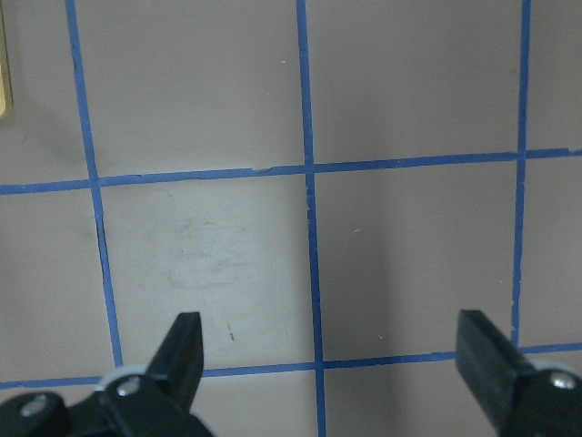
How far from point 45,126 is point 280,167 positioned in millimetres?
258

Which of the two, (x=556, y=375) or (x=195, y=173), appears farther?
(x=195, y=173)

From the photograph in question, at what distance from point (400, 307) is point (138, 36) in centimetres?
41.8

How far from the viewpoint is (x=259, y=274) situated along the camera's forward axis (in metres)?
0.493

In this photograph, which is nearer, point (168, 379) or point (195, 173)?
point (168, 379)

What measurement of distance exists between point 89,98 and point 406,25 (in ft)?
1.138

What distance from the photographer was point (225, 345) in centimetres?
50.7

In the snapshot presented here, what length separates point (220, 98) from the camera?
459 mm

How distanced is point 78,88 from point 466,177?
435mm

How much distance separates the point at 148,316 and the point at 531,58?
1.699 feet

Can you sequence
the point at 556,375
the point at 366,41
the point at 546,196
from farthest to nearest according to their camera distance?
the point at 546,196, the point at 366,41, the point at 556,375

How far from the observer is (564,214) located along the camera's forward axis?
0.491 meters

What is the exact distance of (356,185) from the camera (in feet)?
1.571

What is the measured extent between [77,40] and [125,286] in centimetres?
27.1

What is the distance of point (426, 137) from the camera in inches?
18.58

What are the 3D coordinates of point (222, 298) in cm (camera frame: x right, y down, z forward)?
(-8.9, 9.4, 49.7)

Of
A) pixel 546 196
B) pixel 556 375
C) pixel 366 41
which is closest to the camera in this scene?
pixel 556 375

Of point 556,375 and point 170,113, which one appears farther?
point 170,113

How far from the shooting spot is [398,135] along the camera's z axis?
471 mm

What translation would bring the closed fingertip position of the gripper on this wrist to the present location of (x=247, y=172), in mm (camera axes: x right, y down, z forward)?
(-68, -88, 314)

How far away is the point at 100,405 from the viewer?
94 millimetres

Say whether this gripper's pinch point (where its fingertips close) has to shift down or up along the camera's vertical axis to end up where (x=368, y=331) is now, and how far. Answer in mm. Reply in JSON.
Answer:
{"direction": "down", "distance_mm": 98}

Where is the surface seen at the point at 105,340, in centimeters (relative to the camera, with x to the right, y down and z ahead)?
(-22.7, 14.5, 50.2)

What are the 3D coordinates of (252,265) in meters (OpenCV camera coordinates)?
(-0.053, 0.055, 0.491)

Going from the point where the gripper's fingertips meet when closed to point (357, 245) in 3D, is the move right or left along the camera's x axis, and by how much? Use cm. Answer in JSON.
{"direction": "right", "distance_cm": 5.7}

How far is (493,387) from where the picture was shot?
0.117 m

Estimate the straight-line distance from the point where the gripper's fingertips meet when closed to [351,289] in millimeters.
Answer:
347
